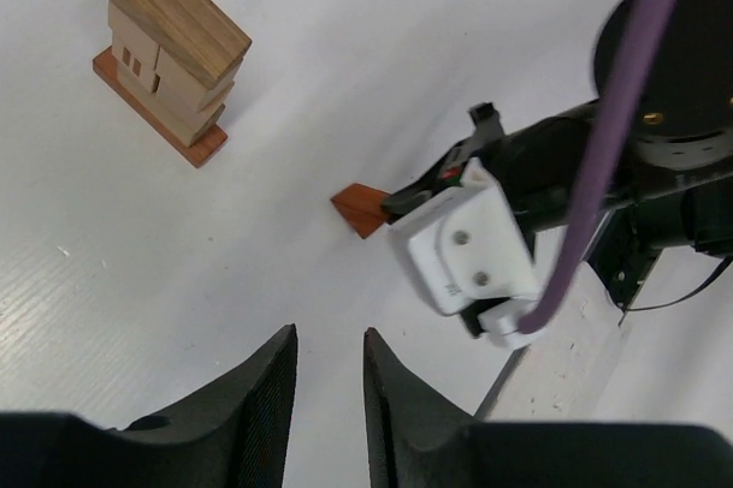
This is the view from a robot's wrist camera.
### If an ultrasonic sensor beside the lens pinged both, which echo would return last: the brown wood block at <360, 201> or the brown top block at <181, 18>?
the brown wood block

### If a cover slid in from the right edge of the image, would the brown wood block at <360, 201> be hidden after or before the tan block at <143, 47>?
before

### If the brown wood block at <360, 201> slides right in the image, does the sideways gap between it and the tan block at <143, 47> get smaller?
no

### With one ping from a sonar on the camera, would it pick up the echo off the brown top block at <181, 18> after the one off the brown wood block at <360, 201>?
no

